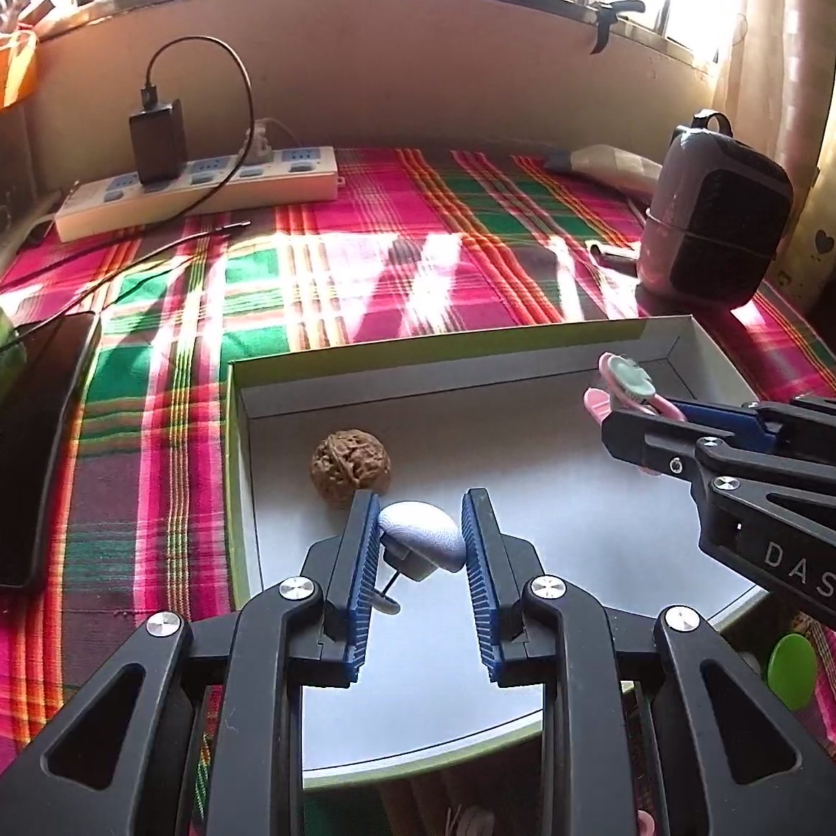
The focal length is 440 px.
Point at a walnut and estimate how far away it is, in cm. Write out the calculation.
Position in the image: (350, 468)
Endpoints: (312, 483), (386, 450)
Size in the image = √((386 − 312)² + (483 − 450)²) = 81 px
Physical size ≈ 2.9 cm
Distance = focal length × physical size ÷ size in the image = 440 × 2.9 ÷ 81 = 15.8 cm
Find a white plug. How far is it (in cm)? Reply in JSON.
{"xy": [424, 535], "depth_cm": 10.5}
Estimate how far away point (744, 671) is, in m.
0.046
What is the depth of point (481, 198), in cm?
36.9
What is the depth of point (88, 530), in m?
0.138
